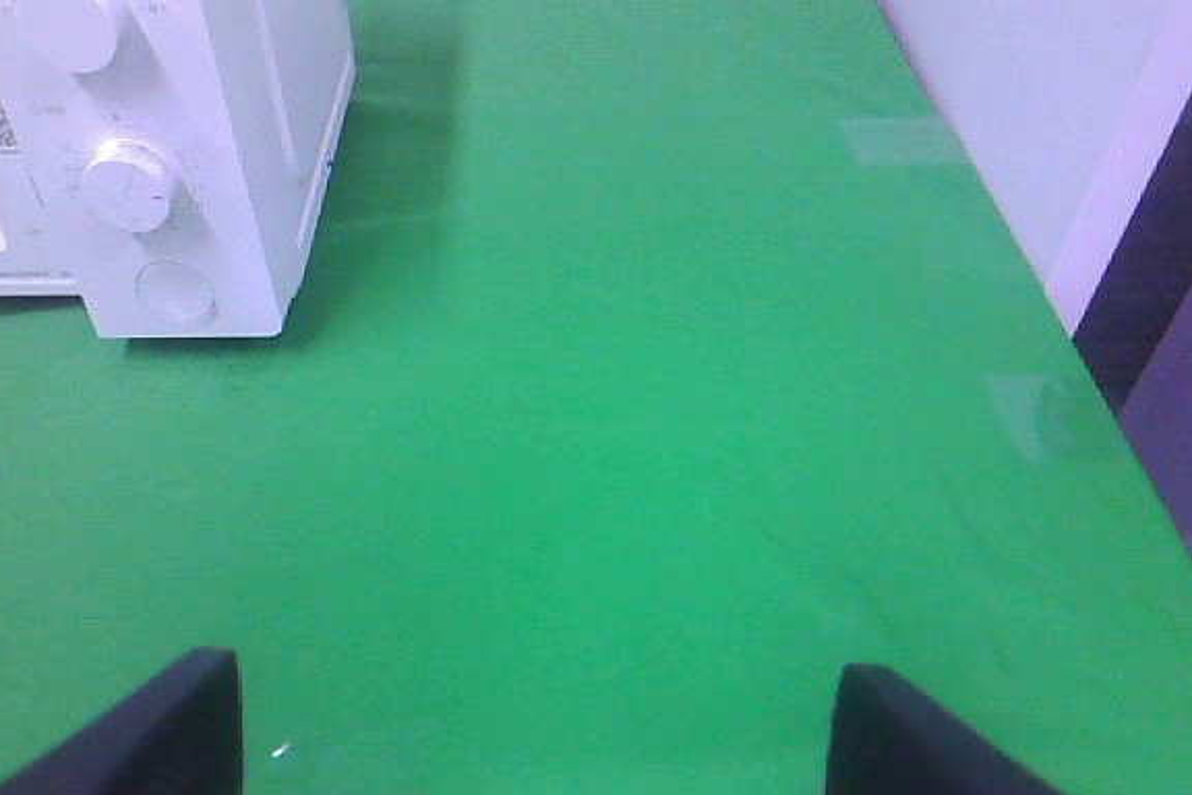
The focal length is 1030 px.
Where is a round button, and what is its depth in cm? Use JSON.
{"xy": [75, 36], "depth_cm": 39.1}
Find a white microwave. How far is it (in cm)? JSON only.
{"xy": [125, 156], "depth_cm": 43.2}
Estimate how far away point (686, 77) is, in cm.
72.7
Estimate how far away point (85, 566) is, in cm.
44.6
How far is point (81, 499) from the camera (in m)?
0.470
